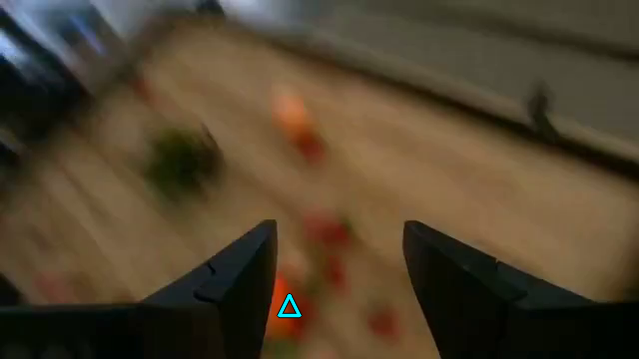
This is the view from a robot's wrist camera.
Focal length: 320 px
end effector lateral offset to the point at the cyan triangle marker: Left 0.045m.
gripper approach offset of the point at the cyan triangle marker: 0.204m.
